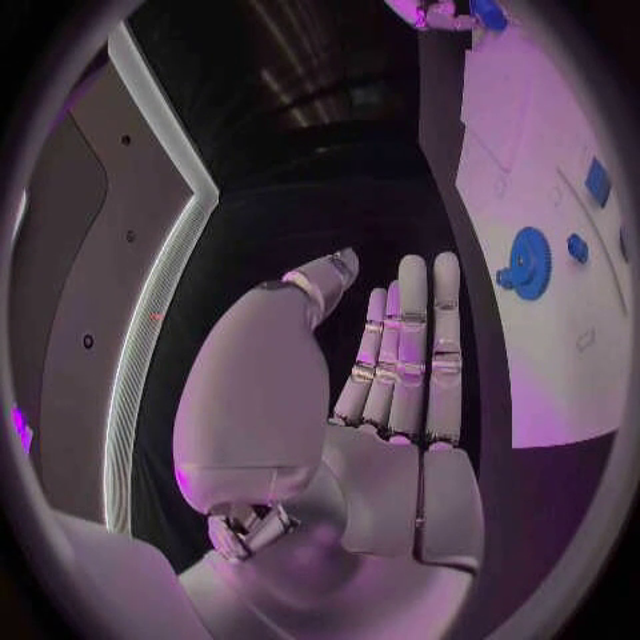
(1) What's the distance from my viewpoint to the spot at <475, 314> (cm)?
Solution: 26.8 centimeters.
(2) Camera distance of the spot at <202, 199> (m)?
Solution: 1.200 meters.
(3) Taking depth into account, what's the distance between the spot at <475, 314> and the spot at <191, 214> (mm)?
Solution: 1700 millimeters.
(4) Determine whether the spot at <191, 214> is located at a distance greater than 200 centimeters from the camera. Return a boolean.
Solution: False
